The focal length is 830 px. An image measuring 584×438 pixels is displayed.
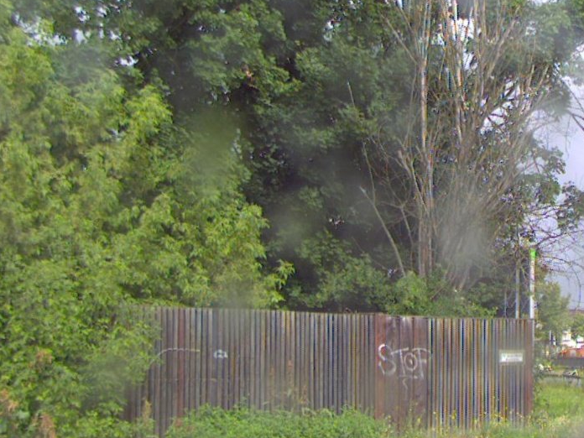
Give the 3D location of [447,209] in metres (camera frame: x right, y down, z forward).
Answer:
(2.83, -0.18, 14.92)

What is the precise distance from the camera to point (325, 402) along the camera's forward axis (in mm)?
12053

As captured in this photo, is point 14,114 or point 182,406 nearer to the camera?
point 182,406

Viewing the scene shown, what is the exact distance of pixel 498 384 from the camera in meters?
13.7

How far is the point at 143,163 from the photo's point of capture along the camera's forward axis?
1365 cm

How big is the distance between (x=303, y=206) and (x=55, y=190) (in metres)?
4.70

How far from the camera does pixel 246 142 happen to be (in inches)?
650

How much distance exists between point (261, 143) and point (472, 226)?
520 cm

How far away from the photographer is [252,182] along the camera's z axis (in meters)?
16.4

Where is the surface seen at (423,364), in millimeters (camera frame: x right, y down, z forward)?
(2118, 2237, 13030)

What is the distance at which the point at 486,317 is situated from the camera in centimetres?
1377

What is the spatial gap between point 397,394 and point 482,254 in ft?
11.2

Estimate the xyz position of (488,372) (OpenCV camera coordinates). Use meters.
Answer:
(3.36, 2.51, 13.70)

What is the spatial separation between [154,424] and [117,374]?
89cm

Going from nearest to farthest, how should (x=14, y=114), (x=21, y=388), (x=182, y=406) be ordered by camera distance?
(x=21, y=388), (x=182, y=406), (x=14, y=114)

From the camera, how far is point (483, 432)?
41.6 feet

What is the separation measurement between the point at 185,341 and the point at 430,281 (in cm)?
488

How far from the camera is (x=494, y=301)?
16110 millimetres

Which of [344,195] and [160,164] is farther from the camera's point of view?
[344,195]

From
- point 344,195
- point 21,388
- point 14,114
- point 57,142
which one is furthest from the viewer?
point 344,195

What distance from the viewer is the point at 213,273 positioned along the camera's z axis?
488 inches

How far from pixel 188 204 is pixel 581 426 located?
7.44 meters

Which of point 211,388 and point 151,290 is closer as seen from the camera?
point 211,388
